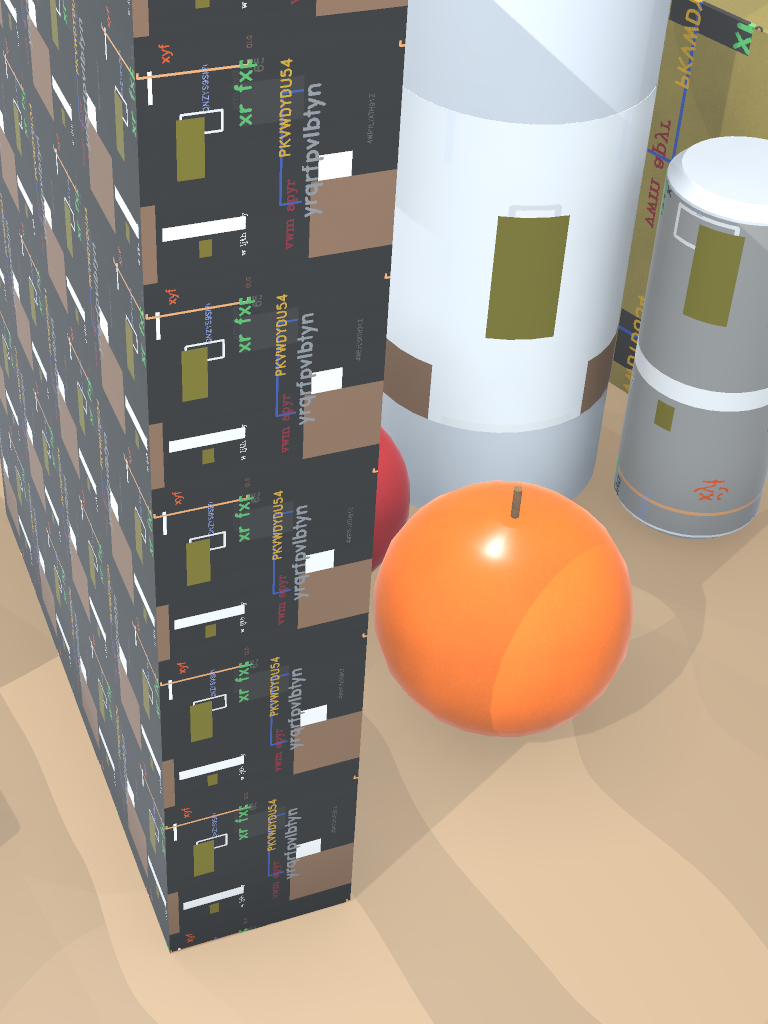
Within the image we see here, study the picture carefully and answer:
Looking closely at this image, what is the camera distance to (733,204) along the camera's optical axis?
0.539 metres

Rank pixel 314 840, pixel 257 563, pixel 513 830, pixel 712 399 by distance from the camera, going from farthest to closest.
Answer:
pixel 712 399
pixel 513 830
pixel 314 840
pixel 257 563

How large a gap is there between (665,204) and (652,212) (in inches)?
3.20

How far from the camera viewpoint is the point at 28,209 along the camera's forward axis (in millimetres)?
444

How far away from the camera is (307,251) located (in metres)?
0.350

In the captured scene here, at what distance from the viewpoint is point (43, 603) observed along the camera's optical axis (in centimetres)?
56.8

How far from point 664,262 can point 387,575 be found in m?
0.141

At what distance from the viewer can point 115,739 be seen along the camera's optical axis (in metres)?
0.486

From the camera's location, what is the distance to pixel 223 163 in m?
0.330

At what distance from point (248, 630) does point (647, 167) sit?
298 mm

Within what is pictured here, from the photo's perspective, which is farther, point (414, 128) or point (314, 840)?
point (414, 128)

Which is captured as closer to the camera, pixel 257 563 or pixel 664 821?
pixel 257 563

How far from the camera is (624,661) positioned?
572mm

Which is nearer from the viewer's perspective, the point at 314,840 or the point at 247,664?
the point at 247,664

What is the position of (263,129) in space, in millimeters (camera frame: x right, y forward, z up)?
(-23, 329, 72)

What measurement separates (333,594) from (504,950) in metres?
0.130

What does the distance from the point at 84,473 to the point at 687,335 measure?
0.219 metres

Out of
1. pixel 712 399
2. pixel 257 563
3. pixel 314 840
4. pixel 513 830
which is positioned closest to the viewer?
pixel 257 563

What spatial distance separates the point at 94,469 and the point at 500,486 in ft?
0.467

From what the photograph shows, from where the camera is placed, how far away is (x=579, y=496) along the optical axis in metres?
0.638

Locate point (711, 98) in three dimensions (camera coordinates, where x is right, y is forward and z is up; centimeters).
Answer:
(11.1, 59.7, 14.1)

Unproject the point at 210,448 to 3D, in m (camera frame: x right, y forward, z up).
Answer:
(-0.037, 0.371, 0.013)

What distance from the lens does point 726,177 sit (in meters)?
0.550
